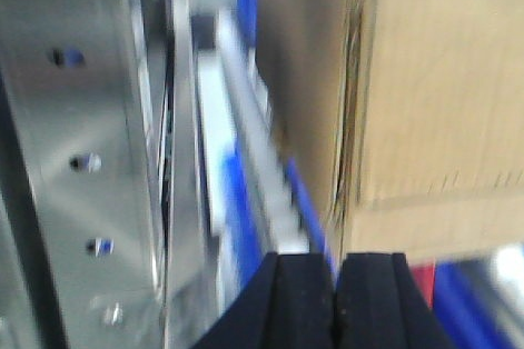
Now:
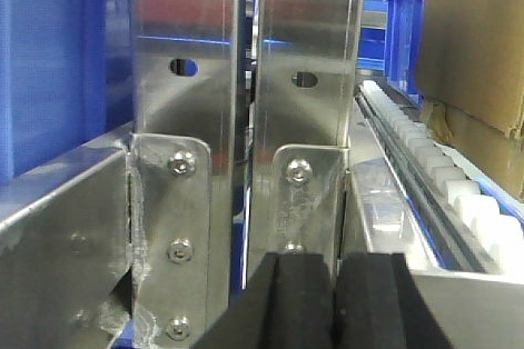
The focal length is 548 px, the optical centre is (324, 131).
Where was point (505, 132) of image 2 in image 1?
[322, 204]
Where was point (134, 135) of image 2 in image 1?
out of view
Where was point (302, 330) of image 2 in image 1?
on the gripper
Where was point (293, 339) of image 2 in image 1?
on the gripper
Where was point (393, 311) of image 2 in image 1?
on the gripper
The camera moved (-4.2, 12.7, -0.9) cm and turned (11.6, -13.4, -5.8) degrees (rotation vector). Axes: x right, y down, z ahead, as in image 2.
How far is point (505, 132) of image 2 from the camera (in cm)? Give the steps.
Match in image 1: (322, 204)
Lens distortion: small
With the camera's turn undone = (322, 204) rotated by (-11.6, 13.4, 5.8) degrees = (442, 332)
Shift in y = 332 - 132 = 200 px
Pixels from centre = 332 - 131 = 201 px
Depth = (focal length · move down - pixels from centre · move ahead) / shift = (548 · 12.7 - 201 · (-0.9)) / 200 = (6959.6 - (-180.9)) / 200 = 7140.5 / 200 = 35.7 cm
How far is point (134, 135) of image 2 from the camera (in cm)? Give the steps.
Match in image 1: out of view, so can't triangulate
Depth ≈ 27.9 cm
